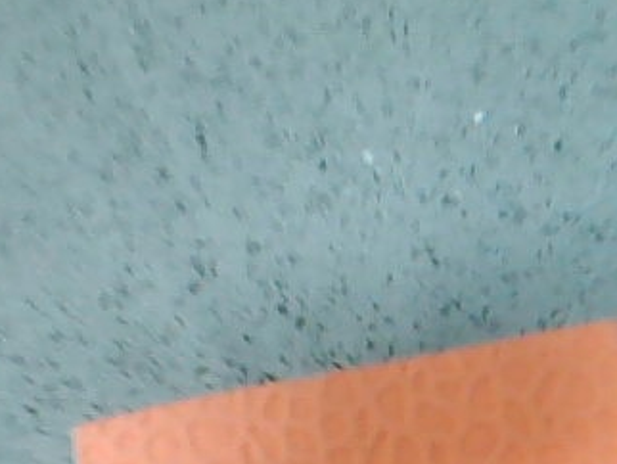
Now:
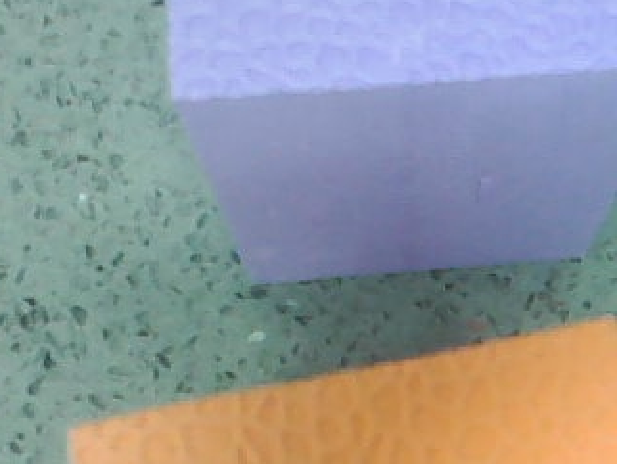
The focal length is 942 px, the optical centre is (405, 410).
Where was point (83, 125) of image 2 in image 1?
out of view
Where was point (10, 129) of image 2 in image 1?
out of view
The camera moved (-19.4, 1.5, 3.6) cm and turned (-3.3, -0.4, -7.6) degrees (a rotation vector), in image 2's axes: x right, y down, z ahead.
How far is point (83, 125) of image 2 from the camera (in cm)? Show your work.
In image 1: out of view, so can't triangulate
Depth: about 16.9 cm
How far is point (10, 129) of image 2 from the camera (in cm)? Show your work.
In image 1: out of view, so can't triangulate
Depth: about 16.8 cm
